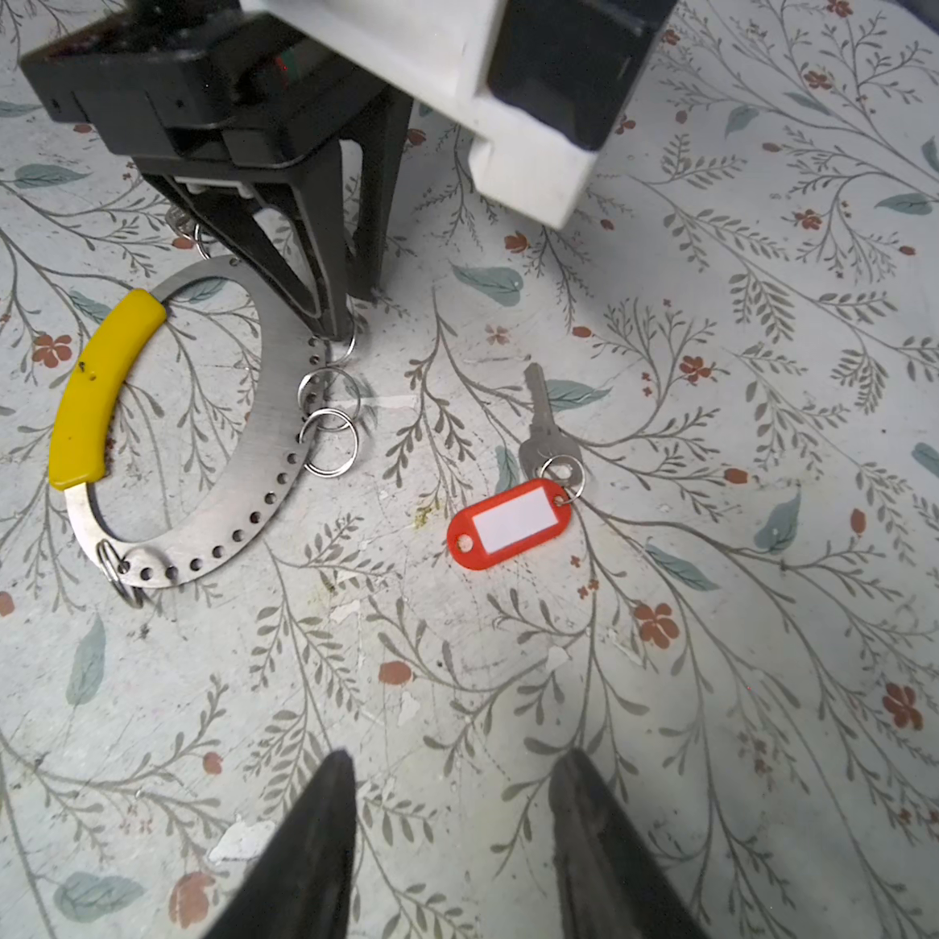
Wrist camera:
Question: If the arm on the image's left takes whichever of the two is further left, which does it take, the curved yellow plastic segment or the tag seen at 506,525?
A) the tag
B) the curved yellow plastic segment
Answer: B) the curved yellow plastic segment

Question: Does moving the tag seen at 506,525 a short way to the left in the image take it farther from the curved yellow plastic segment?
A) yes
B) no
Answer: B) no

